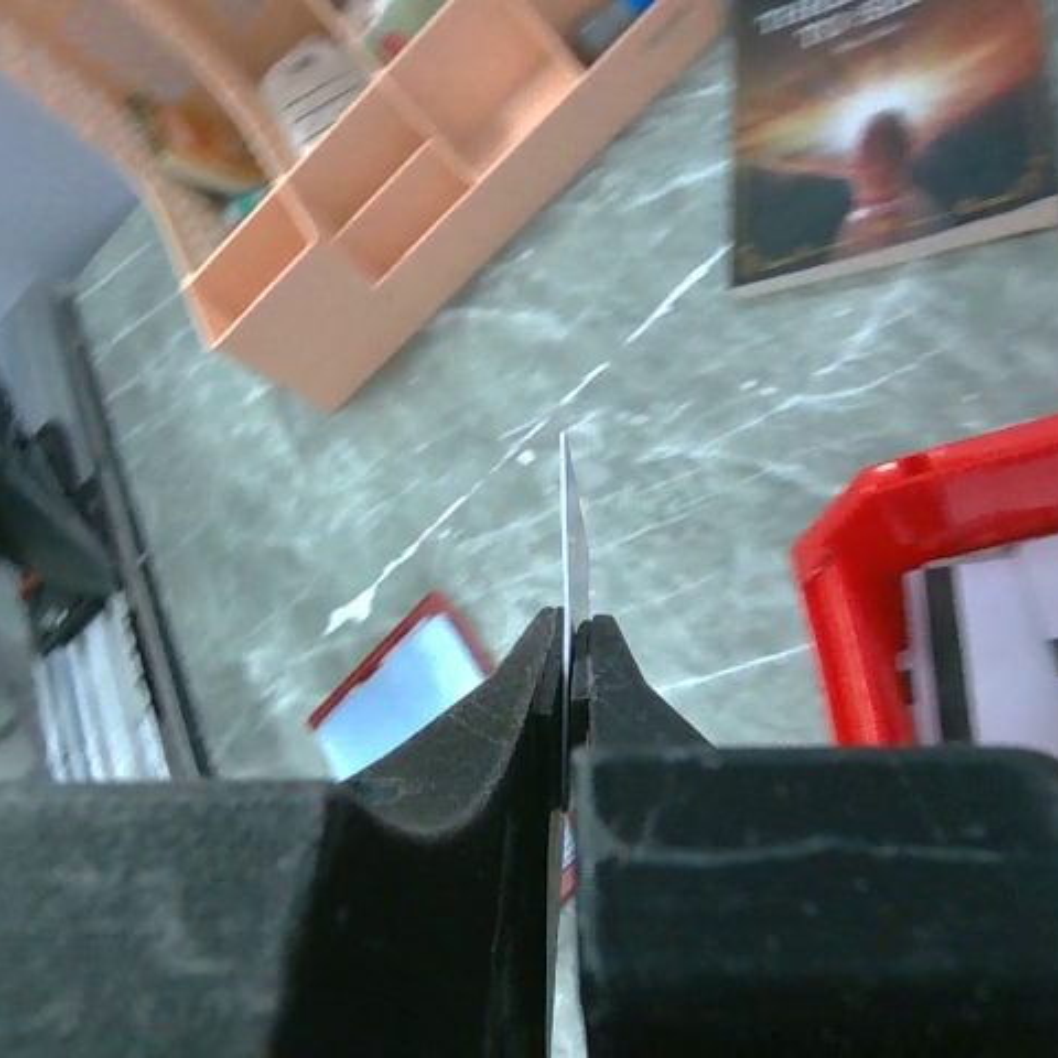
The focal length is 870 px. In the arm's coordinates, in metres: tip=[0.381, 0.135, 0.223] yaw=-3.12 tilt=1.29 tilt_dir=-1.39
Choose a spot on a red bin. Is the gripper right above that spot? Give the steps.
Red bin: pixel (992, 474)
Where the gripper would land: (843, 736)
Gap right in the picture ≈ 0.060 m
Gap up in the picture ≈ 0.075 m
Picture right, in the arm's axes = (cos(yaw), sin(yaw)) = (cos(-3.12), sin(-3.12)) = (-1.000, -0.022)
Picture up, in the arm's axes = (-sin(yaw), cos(yaw)) = (0.022, -1.000)
Move = gap right * picture right + gap up * picture up = 0.060 * (-1.000, -0.022) + 0.075 * (0.022, -1.000) = (-0.058, -0.076) m
New position = tip + move = (0.381, 0.135) + (-0.058, -0.076) = (0.323, 0.059) m
Distance to move = sqrt((-0.058)^2 + (-0.076)^2) = 0.096 m
Lined up (within 0.02 m)? 0.096 >= 0.02, so no
